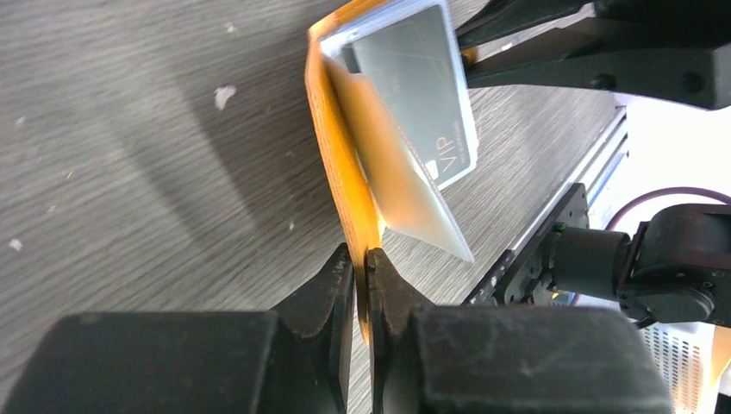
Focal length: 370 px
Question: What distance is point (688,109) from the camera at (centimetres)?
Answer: 49.0 cm or so.

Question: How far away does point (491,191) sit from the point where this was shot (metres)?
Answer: Point (491,191) sits about 0.296 m away.

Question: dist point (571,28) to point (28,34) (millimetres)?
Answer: Around 206 mm, point to point.

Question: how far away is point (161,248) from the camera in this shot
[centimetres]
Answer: It's 13.7 cm away.

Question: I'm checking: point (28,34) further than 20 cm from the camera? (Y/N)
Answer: N.

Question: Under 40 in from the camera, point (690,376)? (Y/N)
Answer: Y.

